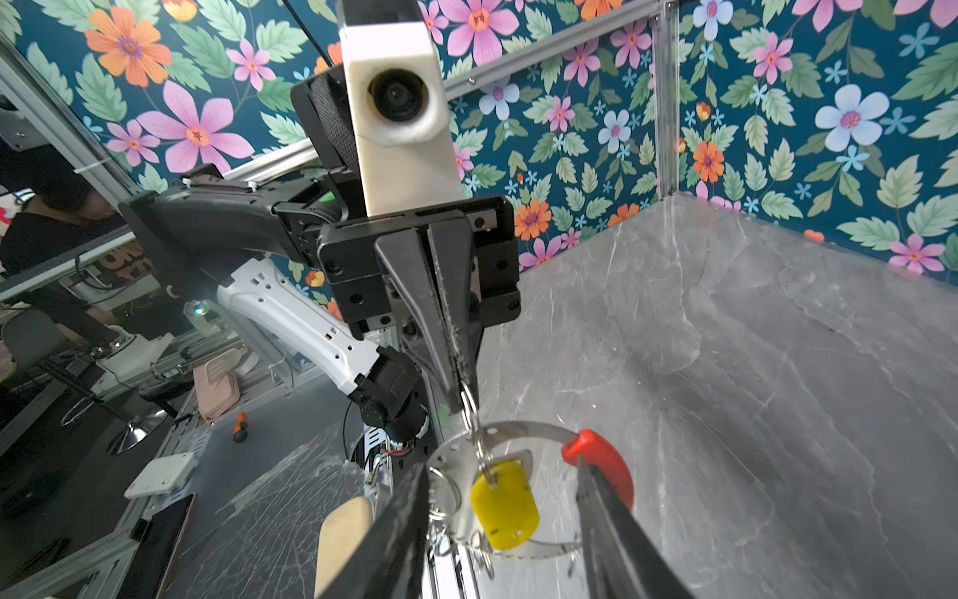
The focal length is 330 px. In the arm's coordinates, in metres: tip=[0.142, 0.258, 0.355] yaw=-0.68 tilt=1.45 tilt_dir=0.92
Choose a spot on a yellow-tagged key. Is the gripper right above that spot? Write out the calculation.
Yellow-tagged key: at (503, 504)
Going straight down, the gripper lands at: (525, 529)
Error right in the image: about -0.006 m
Error up in the image: about 0.006 m
Image right, in the arm's axes = (cos(yaw), sin(yaw)) = (cos(-0.68), sin(-0.68)) = (0.778, -0.629)
Image up, in the arm's axes = (-sin(yaw), cos(yaw)) = (0.629, 0.778)
Move = error right * image right + error up * image up = -0.006 * (0.778, -0.629) + 0.006 * (0.629, 0.778) = (-0.001, 0.008) m
Goal = tip + move = (0.142, 0.258) + (-0.001, 0.008) = (0.141, 0.266) m
Distance to move = sqrt((-0.001)^2 + 0.008^2) = 0.008 m
Lined up (within 0.02 m)? 0.008 < 0.02, so yes
